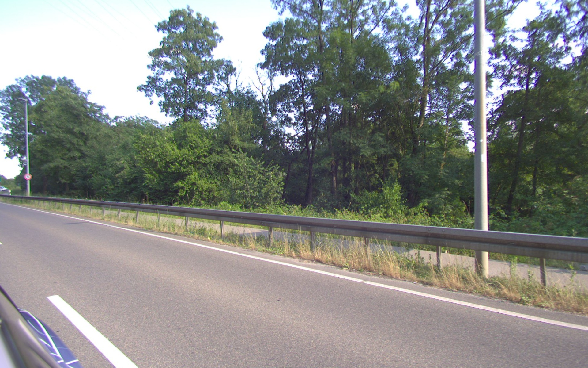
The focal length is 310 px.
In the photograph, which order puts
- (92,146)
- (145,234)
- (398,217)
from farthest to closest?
1. (92,146)
2. (398,217)
3. (145,234)

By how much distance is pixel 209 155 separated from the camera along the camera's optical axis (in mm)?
18948

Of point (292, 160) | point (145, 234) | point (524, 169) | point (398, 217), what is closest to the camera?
point (145, 234)

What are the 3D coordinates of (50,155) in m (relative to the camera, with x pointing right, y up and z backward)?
(-32.30, 3.65, -41.38)

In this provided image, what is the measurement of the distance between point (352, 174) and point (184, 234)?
13729 mm

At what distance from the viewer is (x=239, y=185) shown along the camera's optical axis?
18.9 metres

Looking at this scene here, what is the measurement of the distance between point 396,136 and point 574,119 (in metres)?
9.02

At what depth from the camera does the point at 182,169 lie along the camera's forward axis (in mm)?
17993

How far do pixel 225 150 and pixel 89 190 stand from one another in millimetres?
26954

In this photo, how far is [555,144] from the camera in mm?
15448

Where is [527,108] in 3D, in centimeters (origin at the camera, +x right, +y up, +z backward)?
(1268, 386, -1631)

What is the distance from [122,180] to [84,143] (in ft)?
57.6

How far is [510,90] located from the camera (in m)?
4.67

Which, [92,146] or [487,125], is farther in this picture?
[92,146]

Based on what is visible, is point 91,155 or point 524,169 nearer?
point 524,169

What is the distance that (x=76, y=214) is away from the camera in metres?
17.7

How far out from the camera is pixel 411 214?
13.7 m

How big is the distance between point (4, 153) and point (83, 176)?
3306cm

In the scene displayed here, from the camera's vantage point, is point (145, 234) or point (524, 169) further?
point (524, 169)

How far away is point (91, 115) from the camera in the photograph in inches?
1384

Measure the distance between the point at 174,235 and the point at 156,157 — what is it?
11303 mm

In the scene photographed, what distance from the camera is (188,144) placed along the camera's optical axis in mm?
20014

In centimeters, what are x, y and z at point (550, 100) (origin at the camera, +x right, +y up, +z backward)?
(1453, 443, -1699)
